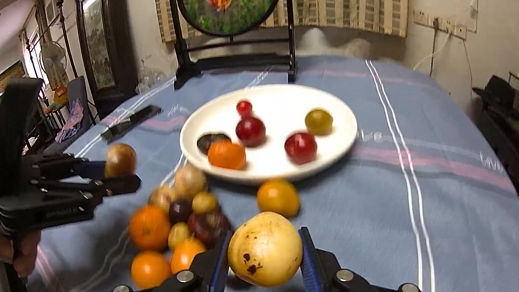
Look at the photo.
A person stands across from the camera looking straight at it. To that person, is the big orange at (149, 228) on the right or left side of the pale yellow fruit at (265, 249)?
[1] left
[2] right
Answer: [2] right
If the image is rotated 180 degrees, which side of the big orange at (149, 228) does the pale yellow fruit at (265, 249) end up on: left or right?
[1] left
[2] right
Answer: [1] left
